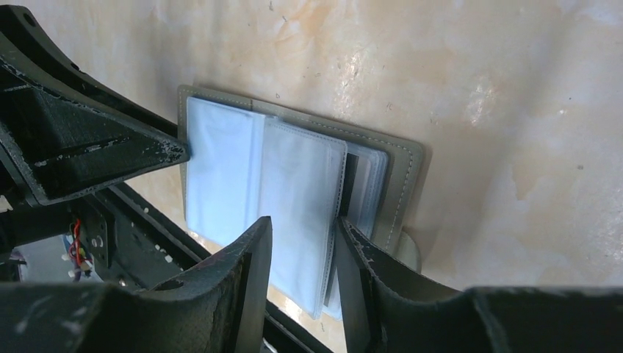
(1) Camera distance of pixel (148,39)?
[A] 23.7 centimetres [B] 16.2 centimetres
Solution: A
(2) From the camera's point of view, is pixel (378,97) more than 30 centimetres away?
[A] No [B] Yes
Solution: A
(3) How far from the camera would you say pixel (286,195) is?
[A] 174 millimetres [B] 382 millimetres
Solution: A
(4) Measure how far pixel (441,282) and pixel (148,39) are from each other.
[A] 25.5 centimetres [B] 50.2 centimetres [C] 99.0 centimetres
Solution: A
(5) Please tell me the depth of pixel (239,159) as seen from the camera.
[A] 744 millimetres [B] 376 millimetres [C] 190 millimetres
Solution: C
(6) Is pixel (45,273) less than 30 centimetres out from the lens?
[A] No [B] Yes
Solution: A
